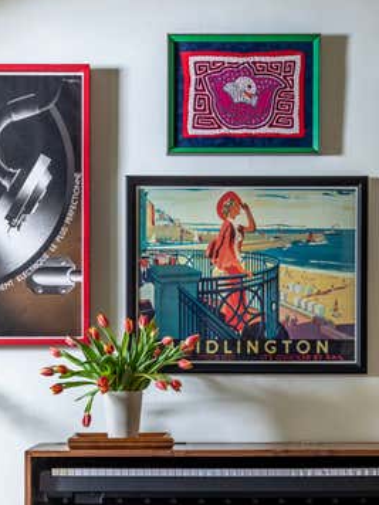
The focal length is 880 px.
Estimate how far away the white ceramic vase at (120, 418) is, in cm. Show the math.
Edge pixels: (122, 391), (122, 439)
Actual size ~ 14.5 cm
Apparent size = 439 - 391 = 48 px
Distance = focal length * actual size / apparent size = 880 * 14.5 / 48 = 265.8 cm
